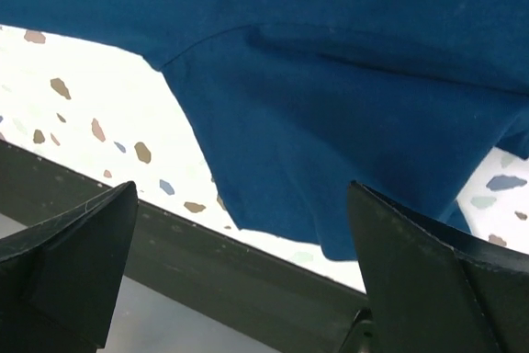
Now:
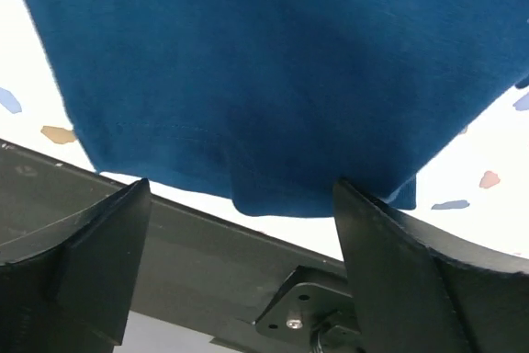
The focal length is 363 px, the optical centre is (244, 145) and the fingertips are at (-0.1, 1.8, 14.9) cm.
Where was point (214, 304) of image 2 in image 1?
[303, 335]
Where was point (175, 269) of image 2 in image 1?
[271, 302]
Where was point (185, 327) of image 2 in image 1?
out of view
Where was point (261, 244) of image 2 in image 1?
[328, 286]
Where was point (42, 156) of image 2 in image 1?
[185, 220]
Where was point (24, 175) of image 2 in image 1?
[175, 231]
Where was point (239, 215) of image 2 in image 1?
[320, 261]
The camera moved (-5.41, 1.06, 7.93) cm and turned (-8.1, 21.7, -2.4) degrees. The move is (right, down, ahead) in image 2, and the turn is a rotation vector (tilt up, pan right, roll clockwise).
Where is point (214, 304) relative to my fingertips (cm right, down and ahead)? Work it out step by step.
In image 1: (303, 335)
Lens distortion: small
Without the rotation = (303, 335) rotated by (8.1, -21.7, 2.4) degrees = (157, 275)
Shift in x = 157 - 214 = -57 px
Pixels from centre = 157 - 244 = -87 px
Depth = (focal length · move right - pixels from centre · move ahead) / shift = (363 · (-5.41) - (-87) · 7.93) / (-57) = (-1963.83 - (-689.91)) / (-57) = -1273.92 / (-57) = 22.3 cm
Right of the camera = (x - centre x) · depth / focal length = (214 - 244) · 22.3 / 363 = -1.8 cm
Down from the camera = (y - centre y) · depth / focal length = (304 - 145) · 22.3 / 363 = 9.8 cm
From the fingertips = (right, down, depth) - fingertips = (-1.8, 9.8, 22.3) - (-0.1, 1.8, 14.9) = (-1.7, 8.0, 7.4) cm
Between the fingers? no
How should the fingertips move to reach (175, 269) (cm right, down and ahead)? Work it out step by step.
In image 1: (271, 302)
Lens distortion: small
Without the rotation = (271, 302) rotated by (8.1, -21.7, 2.4) degrees = (126, 248)
Shift in x = 126 - 175 = -49 px
Pixels from centre = 126 - 244 = -118 px
Depth = (focal length · move right - pixels from centre · move ahead) / shift = (363 · (-5.41) - (-118) · 7.93) / (-49) = (-1963.83 - (-935.74)) / (-49) = -1028.09 / (-49) = 21.0 cm
Right of the camera = (x - centre x) · depth / focal length = (175 - 244) · 21.0 / 363 = -4.0 cm
Down from the camera = (y - centre y) · depth / focal length = (269 - 145) · 21.0 / 363 = 7.2 cm
From the fingertips = (right, down, depth) - fingertips = (-4.0, 7.2, 21.0) - (-0.1, 1.8, 14.9) = (-3.9, 5.4, 6.1) cm
Between the fingers? no
